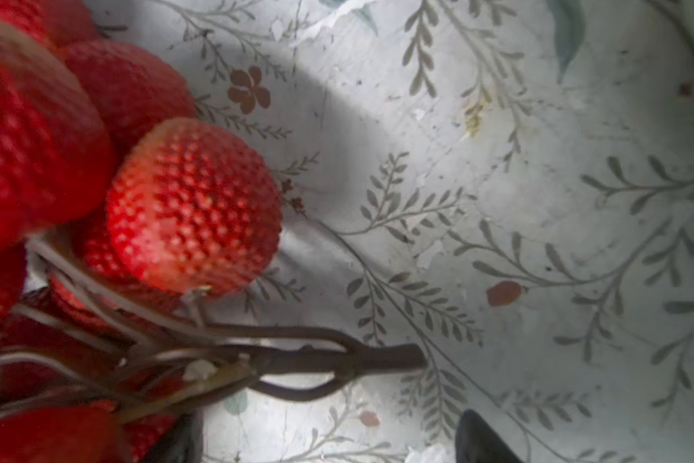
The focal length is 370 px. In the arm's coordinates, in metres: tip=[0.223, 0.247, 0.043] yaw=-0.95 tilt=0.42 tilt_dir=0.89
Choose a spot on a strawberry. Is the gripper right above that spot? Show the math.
Strawberry: at (193, 194)
Spot straight below the gripper: (337, 378)
Error right in the image ≈ -0.027 m
Error up in the image ≈ 0.056 m
Image right, in the arm's axes = (cos(yaw), sin(yaw)) = (cos(-0.95), sin(-0.95)) = (0.582, -0.813)
Image up, in the arm's axes = (-sin(yaw), cos(yaw)) = (0.813, 0.582)
Move = error right × image right + error up × image up = -0.027 × (0.582, -0.813) + 0.056 × (0.813, 0.582) = (0.030, 0.055) m
Goal = tip + move = (0.223, 0.247) + (0.030, 0.055) = (0.253, 0.302) m
Distance to move = √(0.030² + 0.055²) = 0.063 m
Lined up (within 0.02 m)? 0.063 ≥ 0.02, so no
